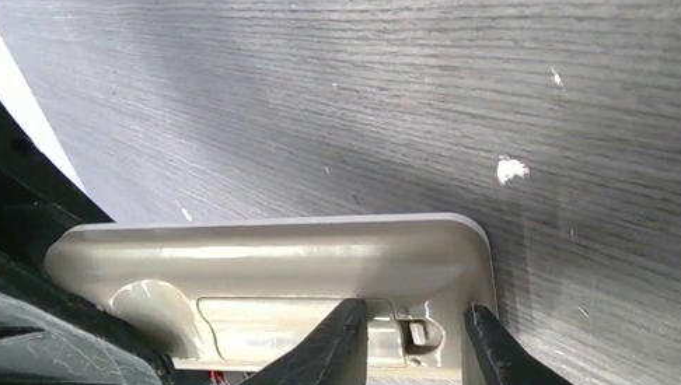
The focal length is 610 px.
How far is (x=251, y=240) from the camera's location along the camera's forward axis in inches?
6.41

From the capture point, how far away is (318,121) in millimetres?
193

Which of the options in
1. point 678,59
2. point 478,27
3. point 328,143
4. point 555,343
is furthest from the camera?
point 328,143

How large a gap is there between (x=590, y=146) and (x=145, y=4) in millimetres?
212

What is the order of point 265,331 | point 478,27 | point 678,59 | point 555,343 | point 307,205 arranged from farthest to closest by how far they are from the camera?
point 307,205 > point 265,331 > point 555,343 > point 478,27 > point 678,59

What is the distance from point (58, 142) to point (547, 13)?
2.064 ft

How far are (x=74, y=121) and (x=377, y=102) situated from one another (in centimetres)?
41.8

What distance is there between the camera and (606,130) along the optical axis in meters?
0.11

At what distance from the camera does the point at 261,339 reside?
16.8 centimetres

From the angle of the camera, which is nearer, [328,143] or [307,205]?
[328,143]

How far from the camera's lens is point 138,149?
39.7 cm

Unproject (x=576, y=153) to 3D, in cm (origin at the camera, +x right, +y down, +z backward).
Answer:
(4.6, -0.8, -11.4)

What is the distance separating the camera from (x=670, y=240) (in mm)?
105

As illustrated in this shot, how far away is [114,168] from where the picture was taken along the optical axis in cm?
48.5

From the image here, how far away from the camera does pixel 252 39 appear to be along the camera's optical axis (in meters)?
0.20

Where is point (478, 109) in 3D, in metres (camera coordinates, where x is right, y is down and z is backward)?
(0.031, -0.018, -0.132)

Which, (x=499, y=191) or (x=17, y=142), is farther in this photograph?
(x=17, y=142)

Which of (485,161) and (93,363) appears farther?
(93,363)

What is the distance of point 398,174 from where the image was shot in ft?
0.56

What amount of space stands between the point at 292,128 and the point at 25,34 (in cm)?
36.9

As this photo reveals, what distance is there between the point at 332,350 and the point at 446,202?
65 millimetres

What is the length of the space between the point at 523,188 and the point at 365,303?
0.04 metres

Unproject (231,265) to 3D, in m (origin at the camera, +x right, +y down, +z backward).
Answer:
(-0.028, 0.019, -0.163)
